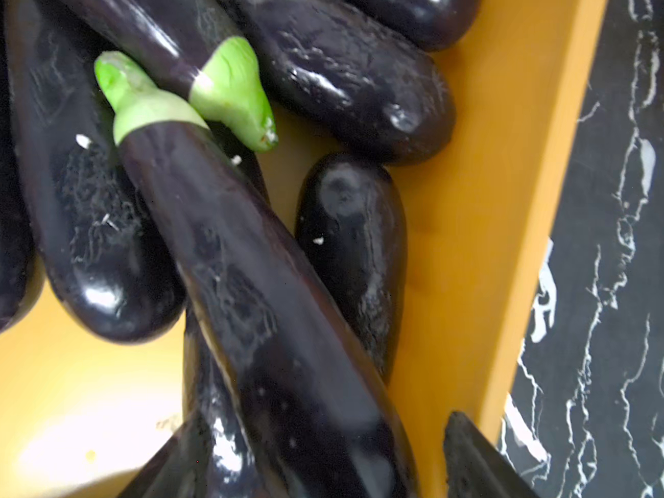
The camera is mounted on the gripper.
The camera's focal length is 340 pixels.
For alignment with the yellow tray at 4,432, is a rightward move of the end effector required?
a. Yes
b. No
b.
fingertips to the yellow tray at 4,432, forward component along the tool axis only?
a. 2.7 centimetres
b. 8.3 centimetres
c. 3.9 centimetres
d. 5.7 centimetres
a.
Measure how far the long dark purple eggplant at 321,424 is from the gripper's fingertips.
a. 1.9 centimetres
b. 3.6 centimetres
a.
